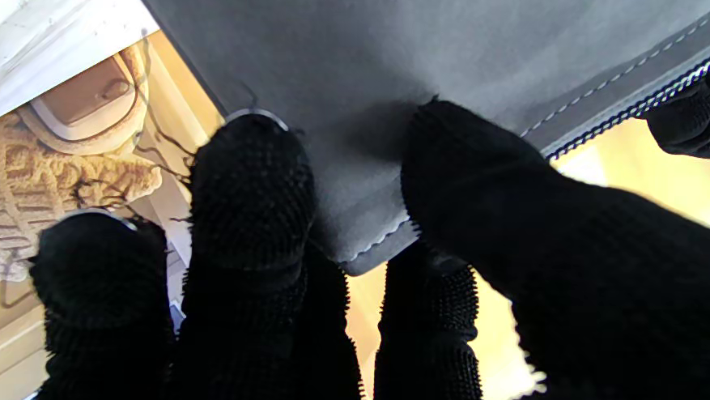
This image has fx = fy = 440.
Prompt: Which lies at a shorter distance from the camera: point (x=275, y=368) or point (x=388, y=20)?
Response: point (x=275, y=368)

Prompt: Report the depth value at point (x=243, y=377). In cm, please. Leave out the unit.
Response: 8.2

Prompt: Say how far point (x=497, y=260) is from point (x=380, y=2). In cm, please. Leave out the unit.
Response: 6.9

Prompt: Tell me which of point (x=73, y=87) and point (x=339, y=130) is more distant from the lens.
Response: point (x=73, y=87)

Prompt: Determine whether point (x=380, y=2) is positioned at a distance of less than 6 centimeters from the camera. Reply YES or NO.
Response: NO

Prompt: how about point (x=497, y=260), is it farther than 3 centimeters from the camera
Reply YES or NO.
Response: YES

